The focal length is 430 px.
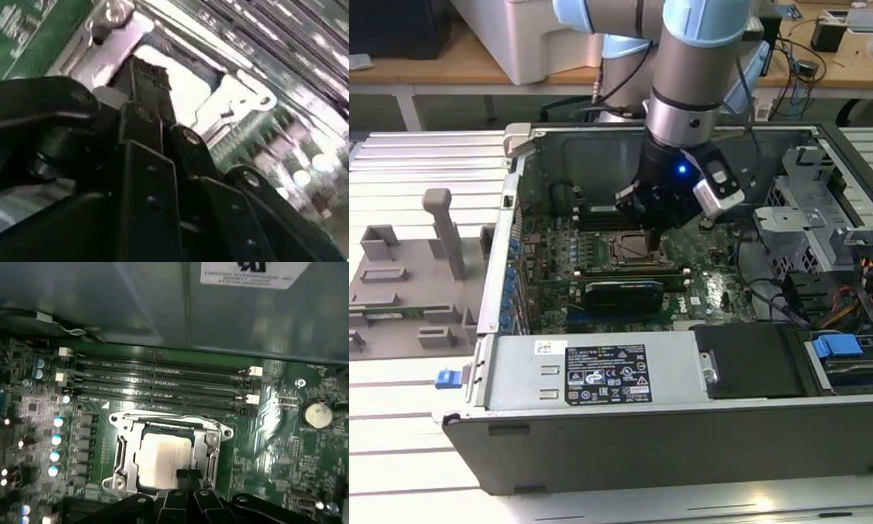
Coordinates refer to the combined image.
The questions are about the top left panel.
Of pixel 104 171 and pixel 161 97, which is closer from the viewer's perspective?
pixel 104 171

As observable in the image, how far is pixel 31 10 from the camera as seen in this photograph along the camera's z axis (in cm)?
15.9

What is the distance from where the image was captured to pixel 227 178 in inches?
4.85

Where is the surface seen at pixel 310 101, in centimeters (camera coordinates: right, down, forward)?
(6.3, -1.4, 21.1)

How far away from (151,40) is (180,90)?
0.026m

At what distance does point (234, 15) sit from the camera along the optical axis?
175 millimetres

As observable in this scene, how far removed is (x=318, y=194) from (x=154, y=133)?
0.520 feet

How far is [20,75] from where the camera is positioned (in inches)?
6.86

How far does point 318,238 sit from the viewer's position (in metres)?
0.115

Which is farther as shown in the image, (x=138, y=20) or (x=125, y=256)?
(x=138, y=20)

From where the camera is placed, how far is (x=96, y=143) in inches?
4.41

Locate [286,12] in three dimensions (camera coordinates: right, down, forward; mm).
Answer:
(45, -48, 179)

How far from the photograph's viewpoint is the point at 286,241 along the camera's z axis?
0.360 ft

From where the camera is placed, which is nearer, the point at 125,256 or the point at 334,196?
the point at 125,256

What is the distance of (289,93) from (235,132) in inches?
1.21

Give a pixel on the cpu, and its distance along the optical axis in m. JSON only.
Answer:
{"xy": [183, 69], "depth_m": 0.179}

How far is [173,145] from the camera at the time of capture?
4.87 inches
